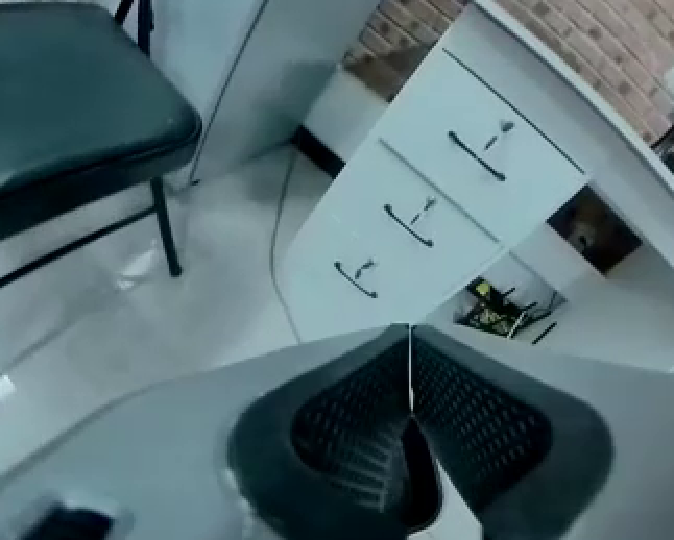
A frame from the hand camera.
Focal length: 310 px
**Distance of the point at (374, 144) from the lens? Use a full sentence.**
In camera coordinates, the point at (374, 144) has a depth of 51.1 cm.

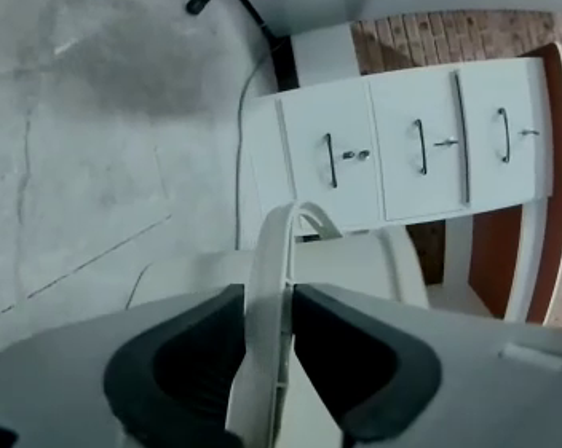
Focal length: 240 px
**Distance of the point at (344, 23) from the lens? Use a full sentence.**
In camera coordinates, the point at (344, 23) has a depth of 73.0 cm.

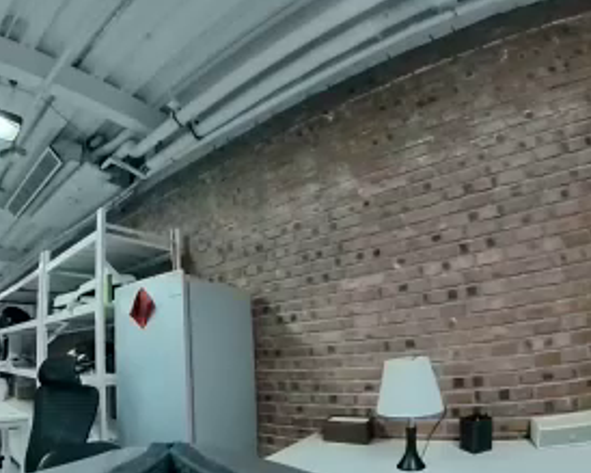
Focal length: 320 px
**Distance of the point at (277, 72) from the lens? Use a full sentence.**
In camera coordinates, the point at (277, 72) has a depth of 174.8 cm.

